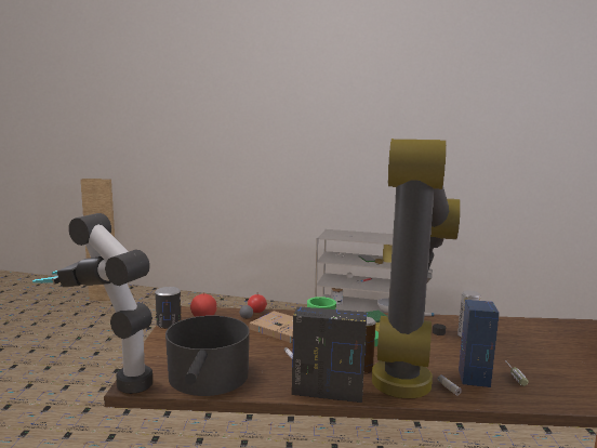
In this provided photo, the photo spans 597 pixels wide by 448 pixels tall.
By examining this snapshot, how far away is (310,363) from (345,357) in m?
0.079

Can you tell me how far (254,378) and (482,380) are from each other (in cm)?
54.4

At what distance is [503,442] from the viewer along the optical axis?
7.888ft

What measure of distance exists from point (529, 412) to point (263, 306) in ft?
2.651

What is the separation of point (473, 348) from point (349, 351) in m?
0.313

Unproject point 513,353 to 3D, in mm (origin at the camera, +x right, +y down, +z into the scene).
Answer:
(584, 355, 1405)

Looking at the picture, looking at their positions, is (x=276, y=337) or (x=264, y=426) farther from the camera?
(x=264, y=426)

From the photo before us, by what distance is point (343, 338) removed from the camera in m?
1.113

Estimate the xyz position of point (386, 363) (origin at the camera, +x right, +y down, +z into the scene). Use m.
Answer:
(0.207, 0.329, 1.204)

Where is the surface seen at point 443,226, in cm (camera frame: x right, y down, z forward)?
(37.1, 0.9, 131.5)

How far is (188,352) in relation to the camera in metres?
1.123

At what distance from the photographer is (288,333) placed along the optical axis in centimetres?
144.0

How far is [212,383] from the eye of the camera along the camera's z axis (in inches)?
44.90

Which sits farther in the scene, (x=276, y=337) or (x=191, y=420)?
(x=191, y=420)

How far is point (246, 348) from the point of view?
1.193 m

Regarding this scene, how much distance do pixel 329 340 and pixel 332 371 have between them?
2.95 inches

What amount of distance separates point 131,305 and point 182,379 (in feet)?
0.668

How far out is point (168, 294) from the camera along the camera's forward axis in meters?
1.478

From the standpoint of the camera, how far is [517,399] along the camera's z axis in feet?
3.840

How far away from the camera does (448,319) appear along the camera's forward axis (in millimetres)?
1629
